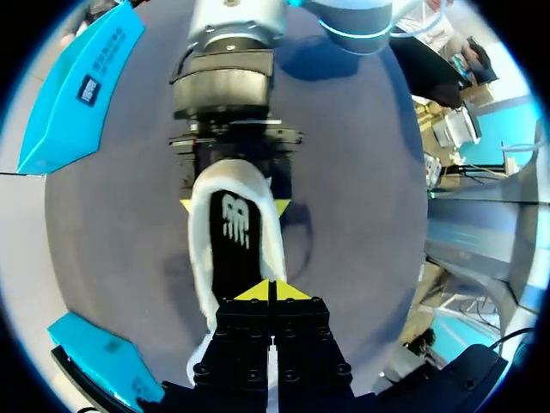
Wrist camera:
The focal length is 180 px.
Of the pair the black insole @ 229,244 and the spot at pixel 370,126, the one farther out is the spot at pixel 370,126.
